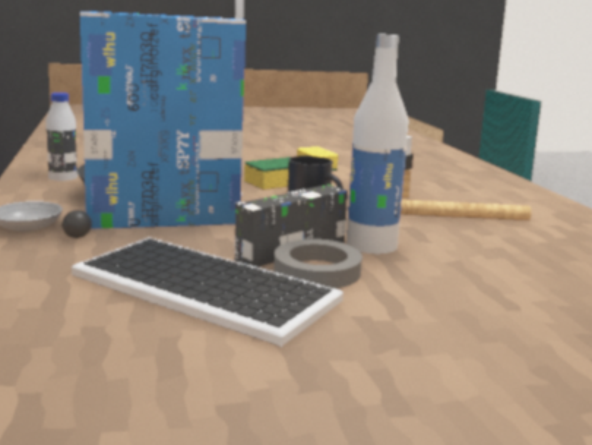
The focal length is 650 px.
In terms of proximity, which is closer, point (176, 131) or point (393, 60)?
point (393, 60)

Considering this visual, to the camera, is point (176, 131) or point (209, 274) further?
point (176, 131)

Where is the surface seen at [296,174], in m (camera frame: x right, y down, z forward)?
(0.000, -0.072, 0.978)

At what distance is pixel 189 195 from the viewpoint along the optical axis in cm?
98.2

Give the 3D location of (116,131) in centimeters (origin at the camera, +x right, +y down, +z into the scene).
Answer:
(-25.6, -13.1, 92.8)

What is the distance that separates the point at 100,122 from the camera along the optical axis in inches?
36.20

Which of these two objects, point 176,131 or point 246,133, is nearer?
point 176,131

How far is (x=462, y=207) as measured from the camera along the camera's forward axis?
1085 millimetres

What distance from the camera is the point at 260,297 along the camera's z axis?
723 millimetres

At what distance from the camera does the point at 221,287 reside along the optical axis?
745 mm

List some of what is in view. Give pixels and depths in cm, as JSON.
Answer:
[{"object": "keyboard", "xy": [212, 289], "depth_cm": 74.1}, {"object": "bottle", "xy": [62, 139], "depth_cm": 119.2}, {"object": "box", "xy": [161, 119], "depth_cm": 93.7}]

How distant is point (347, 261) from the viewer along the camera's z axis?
81.8cm

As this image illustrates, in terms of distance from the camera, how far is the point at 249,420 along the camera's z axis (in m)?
0.541

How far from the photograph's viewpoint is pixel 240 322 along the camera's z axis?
67.6cm

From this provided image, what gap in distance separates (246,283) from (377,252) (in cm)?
23.5

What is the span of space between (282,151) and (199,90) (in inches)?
24.78

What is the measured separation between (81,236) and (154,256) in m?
0.153

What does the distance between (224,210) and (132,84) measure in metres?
0.231
